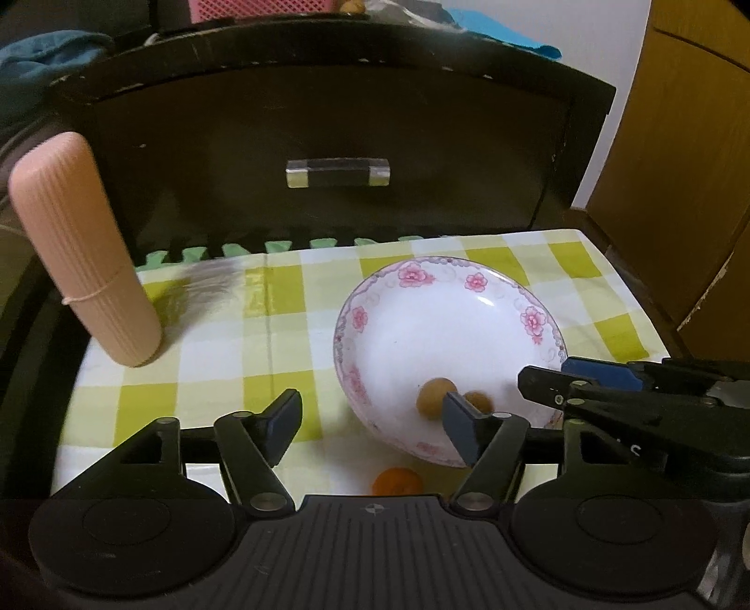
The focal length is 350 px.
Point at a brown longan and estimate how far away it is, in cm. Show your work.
Location: (431, 397)
Endpoints: (422, 415), (445, 378)
Apparent size = √((445 - 422)² + (415 - 378)²) = 44 px
Real size ≈ 3.0 cm
Depth = focal length · real size / apparent size = 350 · 3.0 / 44 = 23.9 cm
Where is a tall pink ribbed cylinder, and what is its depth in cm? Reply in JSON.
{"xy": [126, 331], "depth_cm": 21.1}
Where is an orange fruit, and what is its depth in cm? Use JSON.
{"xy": [394, 481], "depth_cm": 19.5}
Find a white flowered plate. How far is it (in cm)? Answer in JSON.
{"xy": [425, 318], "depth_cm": 29.3}
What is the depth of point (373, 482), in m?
0.216
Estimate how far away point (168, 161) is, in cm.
25.6
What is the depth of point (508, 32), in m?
0.332
